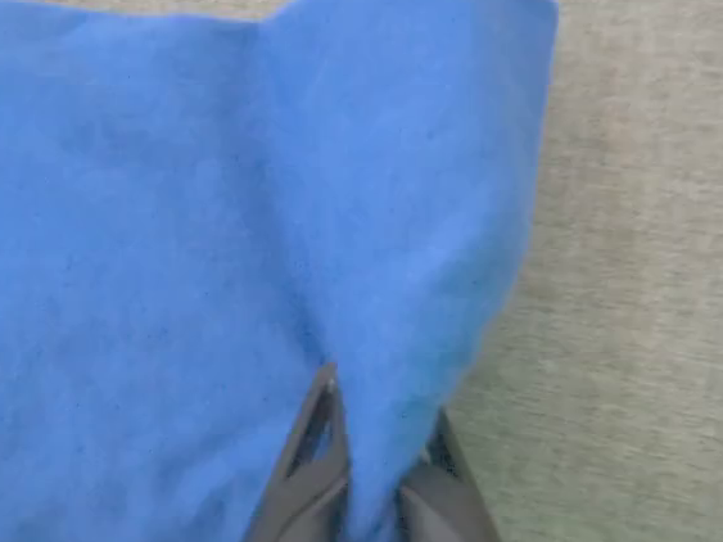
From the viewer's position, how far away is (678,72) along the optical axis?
142 millimetres

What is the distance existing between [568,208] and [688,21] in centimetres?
5.4

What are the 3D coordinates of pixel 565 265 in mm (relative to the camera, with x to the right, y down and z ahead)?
(44, -1, 135)

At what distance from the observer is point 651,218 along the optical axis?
0.13m

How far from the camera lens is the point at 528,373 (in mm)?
131

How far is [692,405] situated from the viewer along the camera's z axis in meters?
0.12

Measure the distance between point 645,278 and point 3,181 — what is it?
0.14m

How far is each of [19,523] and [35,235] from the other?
58 mm

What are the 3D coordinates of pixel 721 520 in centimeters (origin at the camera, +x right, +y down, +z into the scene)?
(7.0, 4.9, 11.9)

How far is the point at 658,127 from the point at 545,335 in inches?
2.09

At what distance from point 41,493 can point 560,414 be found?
102 millimetres

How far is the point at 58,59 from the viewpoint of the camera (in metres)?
0.14

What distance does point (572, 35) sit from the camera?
0.15m

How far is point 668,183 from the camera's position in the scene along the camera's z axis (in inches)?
5.35

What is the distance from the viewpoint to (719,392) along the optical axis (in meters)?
0.12

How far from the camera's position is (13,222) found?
0.14 metres

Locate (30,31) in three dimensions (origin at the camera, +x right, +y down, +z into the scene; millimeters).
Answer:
(-74, -54, 144)
